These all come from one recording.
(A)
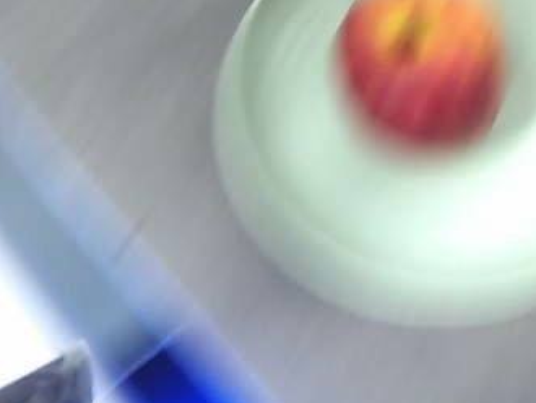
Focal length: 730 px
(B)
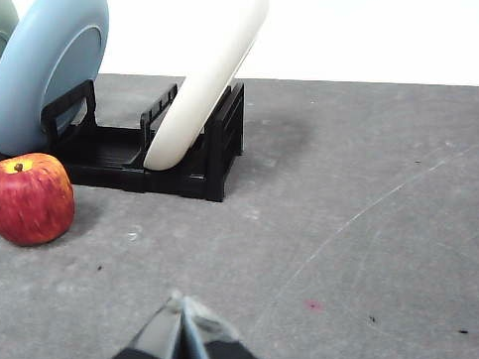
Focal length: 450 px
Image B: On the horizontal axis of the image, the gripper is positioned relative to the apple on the right.
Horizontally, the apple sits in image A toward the right.
